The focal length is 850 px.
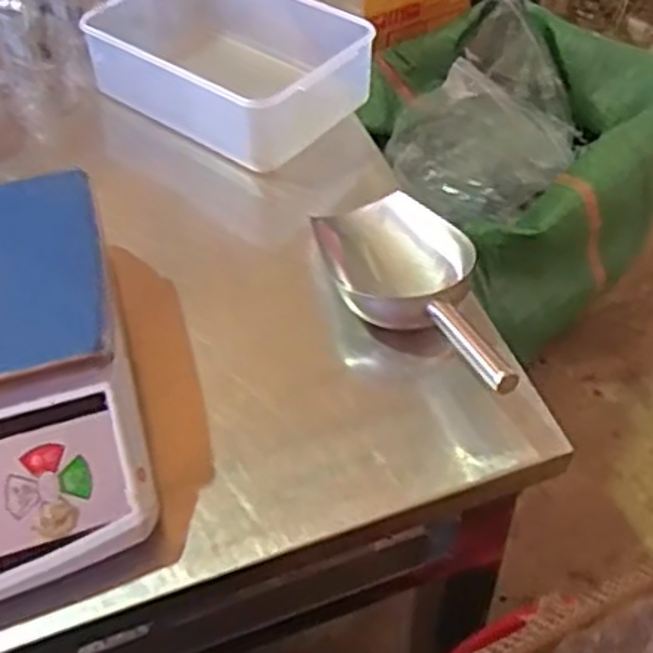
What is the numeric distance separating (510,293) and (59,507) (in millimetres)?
737

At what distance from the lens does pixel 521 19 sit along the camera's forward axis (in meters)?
1.308

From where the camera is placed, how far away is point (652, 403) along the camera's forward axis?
1313mm

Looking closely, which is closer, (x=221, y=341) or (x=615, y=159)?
(x=221, y=341)

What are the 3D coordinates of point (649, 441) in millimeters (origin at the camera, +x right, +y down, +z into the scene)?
(470, 162, 1261)

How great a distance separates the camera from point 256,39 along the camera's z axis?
1048 millimetres

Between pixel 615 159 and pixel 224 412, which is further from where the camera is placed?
pixel 615 159

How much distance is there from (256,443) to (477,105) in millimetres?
960

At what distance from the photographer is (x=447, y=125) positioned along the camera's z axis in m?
1.407

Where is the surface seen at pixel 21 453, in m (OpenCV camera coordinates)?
(-0.184, 0.073, 0.538)

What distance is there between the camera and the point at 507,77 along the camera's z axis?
1363 millimetres

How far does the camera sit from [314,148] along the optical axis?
2.783ft

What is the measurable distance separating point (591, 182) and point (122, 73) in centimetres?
62.7

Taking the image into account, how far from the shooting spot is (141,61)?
836mm

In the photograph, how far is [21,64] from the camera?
2.945 feet

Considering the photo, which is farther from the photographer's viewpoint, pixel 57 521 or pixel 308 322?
pixel 308 322

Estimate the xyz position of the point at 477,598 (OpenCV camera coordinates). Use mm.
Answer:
(141, 246, 831)

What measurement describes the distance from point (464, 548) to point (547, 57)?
87.6 centimetres

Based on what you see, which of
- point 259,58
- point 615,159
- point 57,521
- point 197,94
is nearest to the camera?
point 57,521

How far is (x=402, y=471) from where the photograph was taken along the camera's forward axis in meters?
0.646

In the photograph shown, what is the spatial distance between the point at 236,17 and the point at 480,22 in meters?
0.536

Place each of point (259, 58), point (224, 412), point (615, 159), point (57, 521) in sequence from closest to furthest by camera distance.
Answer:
point (57, 521) < point (224, 412) < point (259, 58) < point (615, 159)

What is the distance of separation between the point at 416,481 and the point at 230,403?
0.489 feet
